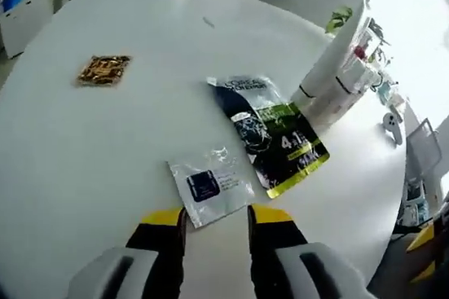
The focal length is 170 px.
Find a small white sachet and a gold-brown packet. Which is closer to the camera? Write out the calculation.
Small white sachet: at (210, 185), depth ≈ 13.7 cm
Gold-brown packet: at (104, 70), depth ≈ 17.2 cm
Compare the depths: 13.7 < 17.2
Closer to the camera: small white sachet
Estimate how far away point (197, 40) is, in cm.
26.4
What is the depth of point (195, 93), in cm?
19.0
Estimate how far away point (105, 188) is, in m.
0.109
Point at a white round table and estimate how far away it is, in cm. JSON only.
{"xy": [68, 159], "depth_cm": 10.8}
